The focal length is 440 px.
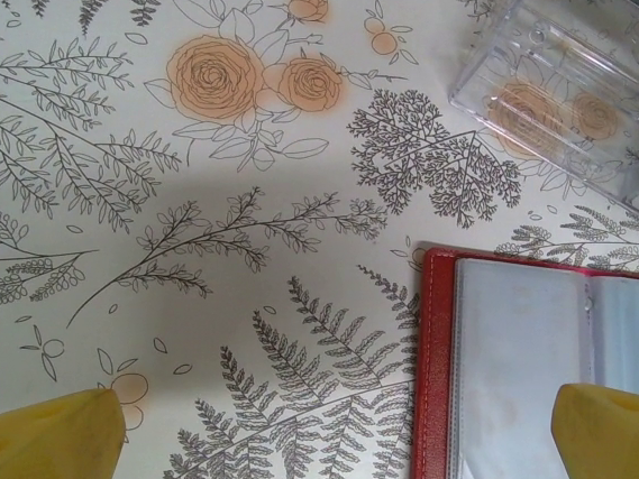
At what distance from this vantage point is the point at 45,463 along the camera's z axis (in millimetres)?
71

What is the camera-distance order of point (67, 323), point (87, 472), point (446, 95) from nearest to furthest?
point (87, 472), point (67, 323), point (446, 95)

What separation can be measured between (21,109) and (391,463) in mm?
201

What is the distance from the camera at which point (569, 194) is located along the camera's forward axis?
0.681ft

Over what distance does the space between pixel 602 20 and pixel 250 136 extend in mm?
202

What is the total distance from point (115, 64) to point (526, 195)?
190 mm

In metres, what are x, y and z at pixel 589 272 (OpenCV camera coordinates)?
(0.127, 0.015, 0.201)

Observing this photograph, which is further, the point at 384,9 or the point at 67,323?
the point at 384,9

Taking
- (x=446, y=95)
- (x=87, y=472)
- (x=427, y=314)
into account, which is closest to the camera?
(x=87, y=472)

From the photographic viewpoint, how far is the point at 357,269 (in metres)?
0.183

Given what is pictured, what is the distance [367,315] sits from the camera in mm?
180

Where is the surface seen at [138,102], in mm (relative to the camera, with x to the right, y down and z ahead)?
(-74, -56, 181)

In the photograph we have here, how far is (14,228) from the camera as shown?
164mm

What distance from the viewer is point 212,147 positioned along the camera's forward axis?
0.182 m

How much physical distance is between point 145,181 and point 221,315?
0.062 metres

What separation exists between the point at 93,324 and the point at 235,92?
0.109m

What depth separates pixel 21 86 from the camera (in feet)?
0.572

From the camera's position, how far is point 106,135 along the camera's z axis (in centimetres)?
17.6

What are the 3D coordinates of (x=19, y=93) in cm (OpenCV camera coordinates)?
(-11.8, -5.7, 17.4)

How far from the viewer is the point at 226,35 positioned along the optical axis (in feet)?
0.635

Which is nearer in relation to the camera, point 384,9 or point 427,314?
point 427,314

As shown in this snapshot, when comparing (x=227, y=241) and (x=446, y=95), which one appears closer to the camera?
(x=227, y=241)

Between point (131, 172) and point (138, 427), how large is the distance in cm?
9.7
